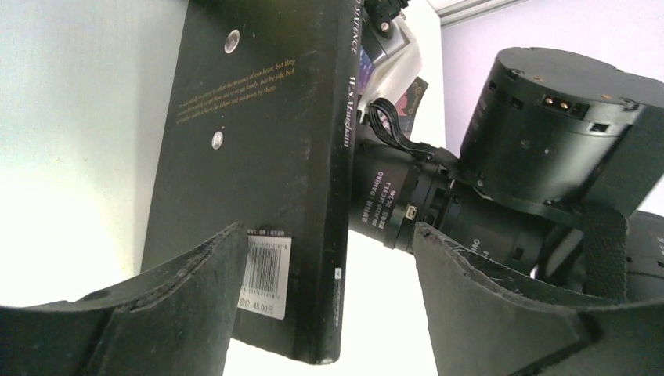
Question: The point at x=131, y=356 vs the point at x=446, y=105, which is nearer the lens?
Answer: The point at x=131, y=356 sits closer.

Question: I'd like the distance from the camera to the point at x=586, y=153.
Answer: Its depth is about 5 inches.

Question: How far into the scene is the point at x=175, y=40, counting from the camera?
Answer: It's roughly 9 inches from the lens.

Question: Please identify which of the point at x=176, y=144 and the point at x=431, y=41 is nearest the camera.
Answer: Pretty sure it's the point at x=176, y=144.

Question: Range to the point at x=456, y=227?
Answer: Roughly 7 inches from the viewpoint.

